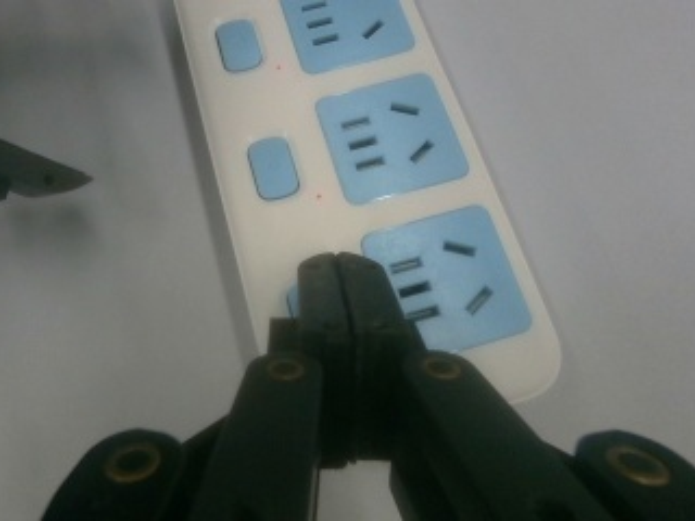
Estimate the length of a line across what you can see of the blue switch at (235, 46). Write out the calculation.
Real span ≈ 1.2 cm
Edge pixels: (219, 51), (257, 40)
Apparent span = √((257 - 219)² + (51 - 40)²) = 40 px
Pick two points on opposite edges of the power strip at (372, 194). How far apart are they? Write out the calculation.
Real span ≈ 7.0 cm
Edge pixels: (231, 229), (484, 167)
Apparent span = √((484 - 231)² + (229 - 167)²) = 260 px
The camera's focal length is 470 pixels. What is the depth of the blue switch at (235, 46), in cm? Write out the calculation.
Depth = focal length × real span / apparent span = 470 × 1.2 / 40 = 14.1 cm
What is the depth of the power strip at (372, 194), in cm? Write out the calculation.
Depth = focal length × real span / apparent span = 470 × 7.0 / 260 = 12.7 cm
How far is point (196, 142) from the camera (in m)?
0.17
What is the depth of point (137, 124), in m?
0.17
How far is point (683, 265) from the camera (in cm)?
14.8
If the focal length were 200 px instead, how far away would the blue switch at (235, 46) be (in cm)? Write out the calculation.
Depth = focal length × real span / apparent span = 200 × 1.2 / 40 = 6.0 cm
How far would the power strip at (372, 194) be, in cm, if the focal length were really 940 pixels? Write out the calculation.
Depth = focal length × real span / apparent span = 940 × 7.0 / 260 = 25.3 cm
